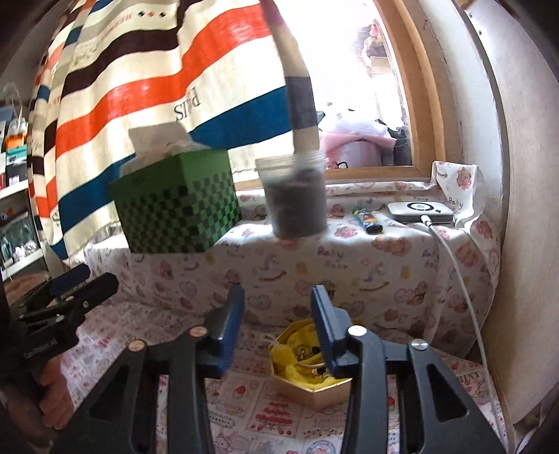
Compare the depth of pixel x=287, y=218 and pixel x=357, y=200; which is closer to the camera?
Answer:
pixel x=287, y=218
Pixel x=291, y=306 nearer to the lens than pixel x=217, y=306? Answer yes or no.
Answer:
Yes.
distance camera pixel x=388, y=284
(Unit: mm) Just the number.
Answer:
234
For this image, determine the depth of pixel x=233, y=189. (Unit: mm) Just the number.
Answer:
356
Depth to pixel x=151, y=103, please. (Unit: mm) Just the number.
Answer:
299
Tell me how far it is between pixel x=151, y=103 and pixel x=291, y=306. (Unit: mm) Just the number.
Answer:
441
